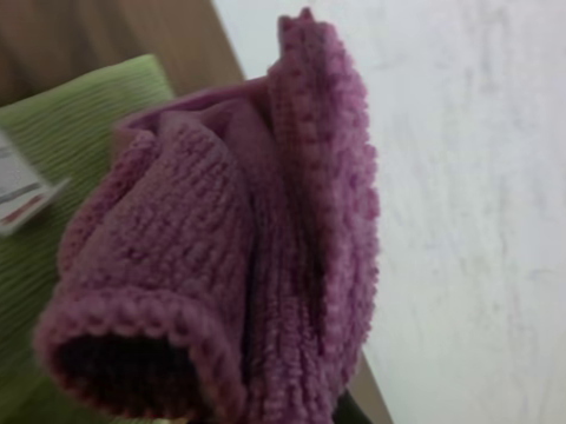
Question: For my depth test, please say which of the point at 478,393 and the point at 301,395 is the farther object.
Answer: The point at 478,393.

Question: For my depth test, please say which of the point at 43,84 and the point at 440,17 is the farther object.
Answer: The point at 440,17.

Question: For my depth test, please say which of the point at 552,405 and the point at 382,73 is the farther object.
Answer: The point at 552,405.

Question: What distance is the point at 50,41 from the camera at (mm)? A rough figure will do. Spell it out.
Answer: One hundred fifty-one millimetres.

